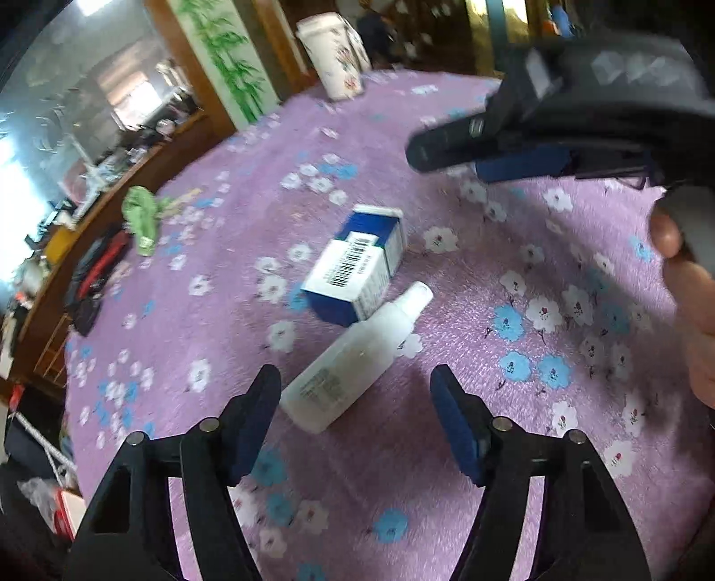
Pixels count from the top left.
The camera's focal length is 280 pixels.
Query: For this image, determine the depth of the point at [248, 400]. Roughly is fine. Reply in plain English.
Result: The point at [248, 400] has a depth from the camera of 3 inches.
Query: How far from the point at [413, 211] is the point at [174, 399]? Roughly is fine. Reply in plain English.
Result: The point at [174, 399] and the point at [413, 211] are 10 inches apart.
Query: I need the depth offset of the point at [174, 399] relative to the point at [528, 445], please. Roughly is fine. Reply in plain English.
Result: Depth-wise, the point at [174, 399] exceeds the point at [528, 445] by 4 inches.
